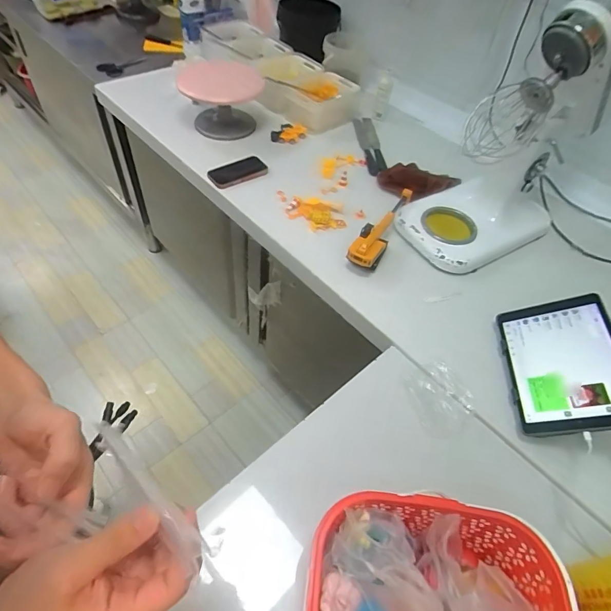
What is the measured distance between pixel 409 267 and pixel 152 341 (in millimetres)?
1134

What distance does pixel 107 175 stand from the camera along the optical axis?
1.79 metres

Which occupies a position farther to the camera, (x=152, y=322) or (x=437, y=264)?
(x=152, y=322)

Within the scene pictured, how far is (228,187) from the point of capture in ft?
3.36

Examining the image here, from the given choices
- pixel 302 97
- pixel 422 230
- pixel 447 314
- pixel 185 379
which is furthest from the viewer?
pixel 185 379

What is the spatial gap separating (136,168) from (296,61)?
688mm

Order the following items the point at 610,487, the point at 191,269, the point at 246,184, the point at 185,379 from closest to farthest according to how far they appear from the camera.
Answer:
1. the point at 610,487
2. the point at 246,184
3. the point at 185,379
4. the point at 191,269

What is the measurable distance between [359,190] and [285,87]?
427mm

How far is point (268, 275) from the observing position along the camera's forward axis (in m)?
1.11

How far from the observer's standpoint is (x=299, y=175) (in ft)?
3.54

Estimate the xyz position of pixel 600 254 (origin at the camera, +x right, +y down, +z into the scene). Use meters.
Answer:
(0.707, -0.122, 0.968)

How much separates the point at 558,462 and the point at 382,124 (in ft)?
3.40

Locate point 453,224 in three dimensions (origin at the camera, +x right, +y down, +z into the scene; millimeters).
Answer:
(339, -185, 925)

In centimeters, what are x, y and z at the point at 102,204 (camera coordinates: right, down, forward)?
(-100.9, -50.3, 201.5)

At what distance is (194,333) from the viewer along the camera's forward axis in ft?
5.41

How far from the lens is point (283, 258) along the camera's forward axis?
919mm

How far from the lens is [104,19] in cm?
162.7

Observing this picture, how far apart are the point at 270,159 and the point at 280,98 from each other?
10.85 inches

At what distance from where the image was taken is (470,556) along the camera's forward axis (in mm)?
556

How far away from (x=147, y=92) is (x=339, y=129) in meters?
0.58

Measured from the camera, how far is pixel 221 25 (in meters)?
1.56

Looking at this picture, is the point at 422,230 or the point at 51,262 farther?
the point at 51,262
